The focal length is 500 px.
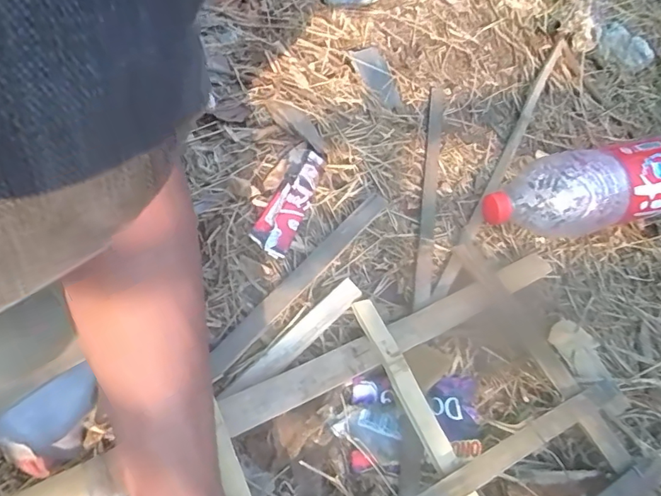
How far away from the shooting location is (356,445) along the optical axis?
381mm

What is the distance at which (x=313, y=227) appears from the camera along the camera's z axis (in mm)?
467

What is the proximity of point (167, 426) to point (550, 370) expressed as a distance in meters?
0.31

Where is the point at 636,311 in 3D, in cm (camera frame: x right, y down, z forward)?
(29.9, 6.2, 48.3)

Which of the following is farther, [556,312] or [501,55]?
[501,55]

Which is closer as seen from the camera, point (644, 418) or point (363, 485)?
point (363, 485)

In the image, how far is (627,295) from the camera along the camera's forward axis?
496mm

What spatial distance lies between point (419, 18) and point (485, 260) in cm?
34.9

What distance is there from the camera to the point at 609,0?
725 mm

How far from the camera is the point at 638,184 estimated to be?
462mm

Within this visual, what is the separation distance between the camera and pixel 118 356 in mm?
259

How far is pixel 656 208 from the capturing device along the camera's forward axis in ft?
1.57

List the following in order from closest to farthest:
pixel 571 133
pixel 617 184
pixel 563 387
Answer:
pixel 563 387, pixel 617 184, pixel 571 133

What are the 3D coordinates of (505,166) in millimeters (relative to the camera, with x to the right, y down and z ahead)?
(195, -91, 547)

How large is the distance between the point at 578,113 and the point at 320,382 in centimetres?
48.2

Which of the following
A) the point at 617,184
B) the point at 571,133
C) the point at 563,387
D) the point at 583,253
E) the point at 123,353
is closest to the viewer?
the point at 123,353

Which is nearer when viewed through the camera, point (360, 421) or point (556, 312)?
point (360, 421)

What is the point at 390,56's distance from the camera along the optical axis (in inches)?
23.35

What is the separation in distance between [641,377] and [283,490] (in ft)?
1.08

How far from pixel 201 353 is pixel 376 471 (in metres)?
0.19

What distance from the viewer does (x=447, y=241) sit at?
485 millimetres

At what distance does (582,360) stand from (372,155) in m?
0.28

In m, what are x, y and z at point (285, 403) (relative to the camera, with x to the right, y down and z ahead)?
(-0.033, 0.113, 0.362)
